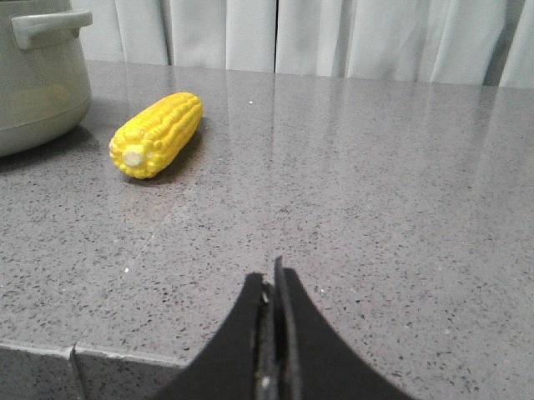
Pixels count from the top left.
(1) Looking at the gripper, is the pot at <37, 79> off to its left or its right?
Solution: Left.
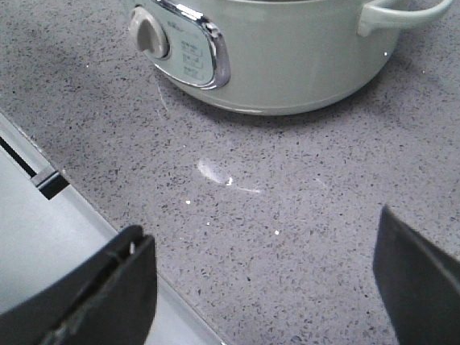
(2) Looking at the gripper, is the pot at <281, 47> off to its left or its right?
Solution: Right.
